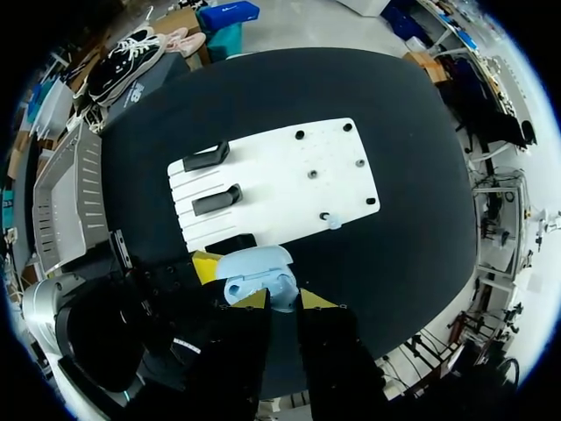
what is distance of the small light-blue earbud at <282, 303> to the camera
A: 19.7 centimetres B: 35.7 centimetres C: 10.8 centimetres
C

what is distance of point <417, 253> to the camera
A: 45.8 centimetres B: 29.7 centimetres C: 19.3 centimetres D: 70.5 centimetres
B

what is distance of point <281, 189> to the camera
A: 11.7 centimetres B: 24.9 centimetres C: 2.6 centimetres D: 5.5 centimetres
B

